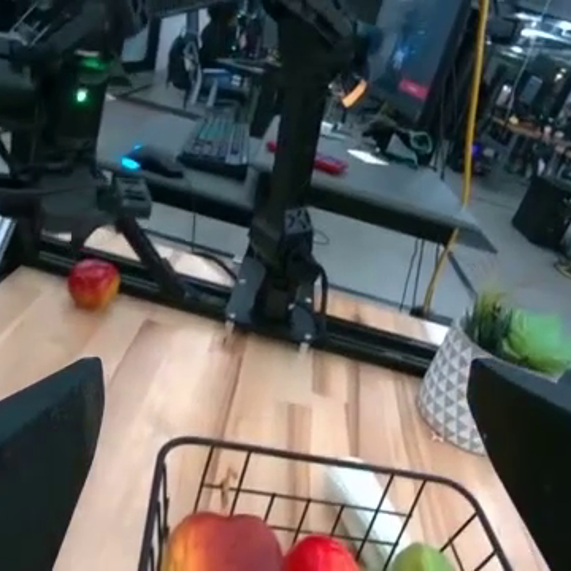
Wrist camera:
lateral/vertical alignment correction for the red fruit at pixel column 219, row 541
(Unit: cm) Answer in JSON. Use signs: + is left and up.
Answer: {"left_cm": 2.4, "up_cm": -15.9}
